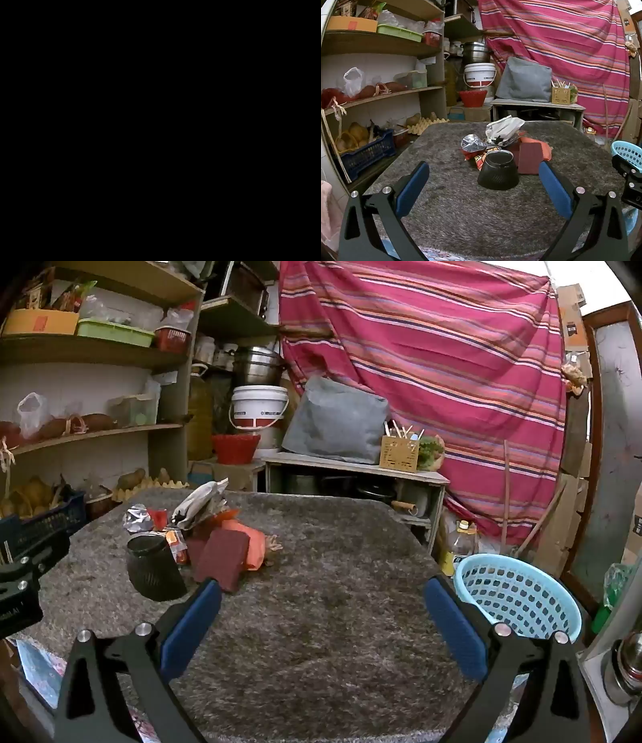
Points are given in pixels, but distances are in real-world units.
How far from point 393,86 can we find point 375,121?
26.7 centimetres

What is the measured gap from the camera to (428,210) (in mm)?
206

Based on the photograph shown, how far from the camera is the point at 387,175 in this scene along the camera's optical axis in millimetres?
286

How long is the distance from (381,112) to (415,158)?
56.7cm

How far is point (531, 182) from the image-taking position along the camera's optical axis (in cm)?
26.7

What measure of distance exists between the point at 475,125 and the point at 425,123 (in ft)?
1.568

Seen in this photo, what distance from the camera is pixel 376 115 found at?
0.648m

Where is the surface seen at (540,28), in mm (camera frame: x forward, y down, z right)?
(960, -1032, 600)

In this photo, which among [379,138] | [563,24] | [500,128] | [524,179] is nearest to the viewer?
[524,179]

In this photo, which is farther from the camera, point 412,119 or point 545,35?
point 545,35

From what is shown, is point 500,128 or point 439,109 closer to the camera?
point 500,128

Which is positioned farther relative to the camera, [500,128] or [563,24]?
[563,24]

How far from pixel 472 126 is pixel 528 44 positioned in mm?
1095

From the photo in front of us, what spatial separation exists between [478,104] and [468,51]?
0.539 metres

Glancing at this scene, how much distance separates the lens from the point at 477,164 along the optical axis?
0.313 m

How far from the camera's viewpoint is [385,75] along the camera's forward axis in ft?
2.139

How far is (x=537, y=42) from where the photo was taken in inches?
40.89

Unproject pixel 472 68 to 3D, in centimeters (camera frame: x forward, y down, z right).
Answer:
(111.1, -55.9, -7.7)

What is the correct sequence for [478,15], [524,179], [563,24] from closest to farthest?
[524,179], [563,24], [478,15]

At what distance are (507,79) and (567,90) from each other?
51.4 centimetres

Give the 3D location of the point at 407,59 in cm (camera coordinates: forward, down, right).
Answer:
(80.7, -54.0, -57.2)

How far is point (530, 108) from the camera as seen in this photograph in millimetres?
1081

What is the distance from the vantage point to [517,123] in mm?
319
